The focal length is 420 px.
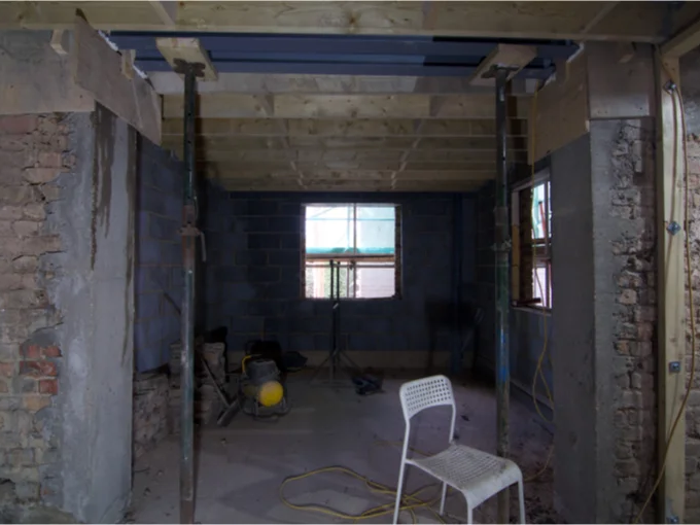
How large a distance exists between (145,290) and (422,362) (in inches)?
143

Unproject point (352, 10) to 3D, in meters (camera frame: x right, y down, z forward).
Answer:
(0.01, -1.07, 1.78)

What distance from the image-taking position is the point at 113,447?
2113mm

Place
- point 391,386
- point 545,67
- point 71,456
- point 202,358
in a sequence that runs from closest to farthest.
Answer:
point 71,456
point 545,67
point 202,358
point 391,386

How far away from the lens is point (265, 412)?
3832 mm

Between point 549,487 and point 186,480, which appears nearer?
point 186,480

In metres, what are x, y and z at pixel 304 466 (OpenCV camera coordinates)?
(-0.32, 1.43, 2.92)

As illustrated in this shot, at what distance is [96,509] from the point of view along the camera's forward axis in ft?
6.44

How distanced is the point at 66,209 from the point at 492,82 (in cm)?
231

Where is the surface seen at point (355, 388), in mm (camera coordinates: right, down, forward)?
(62, 1436, 4758)

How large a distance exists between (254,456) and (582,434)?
218 cm

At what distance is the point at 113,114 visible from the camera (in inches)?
82.3

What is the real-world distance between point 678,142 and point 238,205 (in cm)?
471

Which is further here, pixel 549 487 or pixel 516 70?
pixel 549 487

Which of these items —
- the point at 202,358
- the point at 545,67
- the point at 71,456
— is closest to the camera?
the point at 71,456

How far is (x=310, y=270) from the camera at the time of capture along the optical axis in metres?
7.93

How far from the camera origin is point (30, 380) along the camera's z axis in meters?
1.91

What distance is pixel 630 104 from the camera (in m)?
1.99

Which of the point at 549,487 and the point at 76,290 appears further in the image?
the point at 549,487

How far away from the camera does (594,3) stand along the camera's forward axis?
172cm

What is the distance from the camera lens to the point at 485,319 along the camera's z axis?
17.0 ft

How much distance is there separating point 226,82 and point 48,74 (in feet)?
2.85

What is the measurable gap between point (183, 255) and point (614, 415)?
7.14 ft
